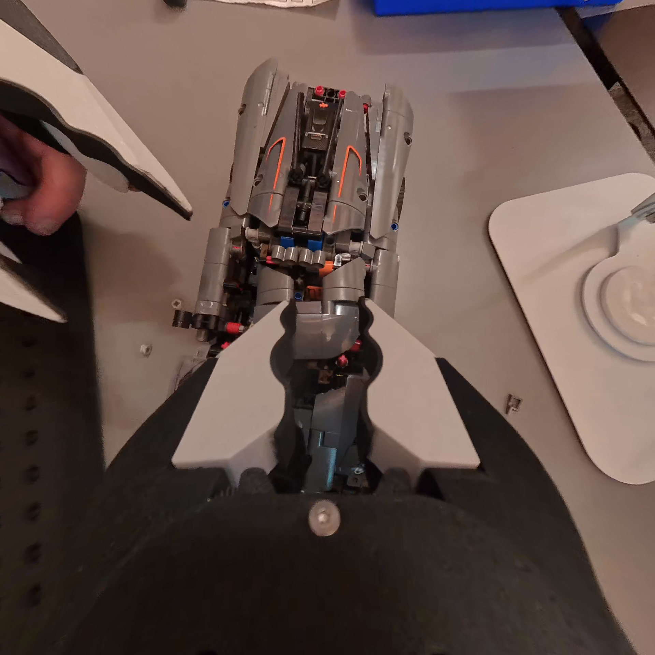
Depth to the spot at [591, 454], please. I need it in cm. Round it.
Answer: 19
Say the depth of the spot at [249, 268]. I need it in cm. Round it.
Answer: 18
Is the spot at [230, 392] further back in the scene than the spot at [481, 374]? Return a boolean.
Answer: false
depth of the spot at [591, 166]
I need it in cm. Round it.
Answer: 25
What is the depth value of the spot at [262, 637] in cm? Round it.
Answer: 4
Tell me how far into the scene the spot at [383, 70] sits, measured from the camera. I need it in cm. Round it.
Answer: 27
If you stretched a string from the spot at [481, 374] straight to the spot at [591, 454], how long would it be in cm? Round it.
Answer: 9
